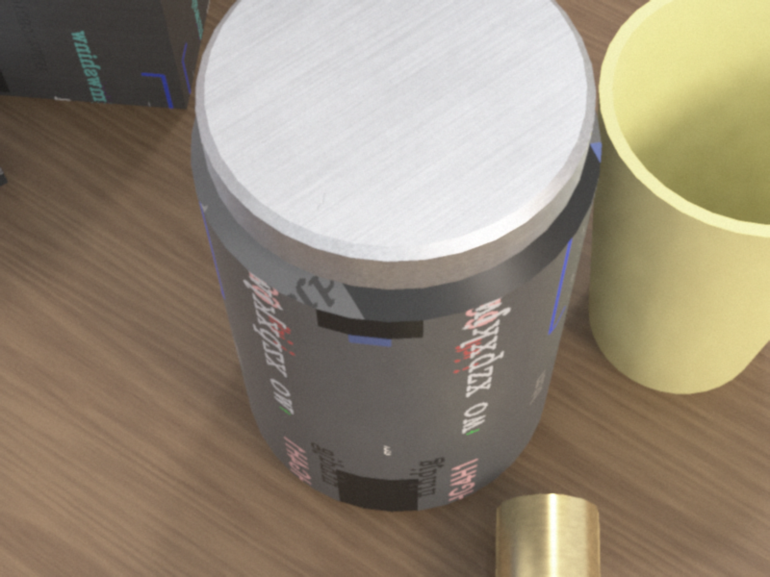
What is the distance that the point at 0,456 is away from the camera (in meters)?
0.38

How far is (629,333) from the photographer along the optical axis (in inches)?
14.09

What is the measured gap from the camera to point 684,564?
358 millimetres

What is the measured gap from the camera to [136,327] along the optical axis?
39.4cm

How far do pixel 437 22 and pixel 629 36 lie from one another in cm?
6.1

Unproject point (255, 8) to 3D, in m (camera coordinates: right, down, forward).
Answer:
(-0.026, -0.057, 0.271)

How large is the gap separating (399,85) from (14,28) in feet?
0.61

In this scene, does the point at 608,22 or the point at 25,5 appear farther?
the point at 608,22

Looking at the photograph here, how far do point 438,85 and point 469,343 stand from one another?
0.05m

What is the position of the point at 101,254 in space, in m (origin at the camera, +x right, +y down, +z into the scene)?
(-0.087, -0.010, 0.406)

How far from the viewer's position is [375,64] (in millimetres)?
264

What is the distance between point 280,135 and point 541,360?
9.4 centimetres

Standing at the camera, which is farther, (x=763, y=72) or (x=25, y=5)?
(x=25, y=5)

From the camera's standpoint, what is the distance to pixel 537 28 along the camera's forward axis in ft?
0.88

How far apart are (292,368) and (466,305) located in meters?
0.05

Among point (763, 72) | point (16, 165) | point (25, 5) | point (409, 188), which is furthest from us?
point (16, 165)

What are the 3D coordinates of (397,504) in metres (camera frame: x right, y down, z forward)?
(0.003, 0.058, 0.354)

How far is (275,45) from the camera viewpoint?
0.874 ft

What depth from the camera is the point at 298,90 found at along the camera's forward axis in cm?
26.1

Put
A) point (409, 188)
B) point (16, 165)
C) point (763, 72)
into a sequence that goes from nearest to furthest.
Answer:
point (409, 188)
point (763, 72)
point (16, 165)

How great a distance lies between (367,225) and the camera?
9.69 inches

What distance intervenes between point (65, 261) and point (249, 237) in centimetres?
15.8
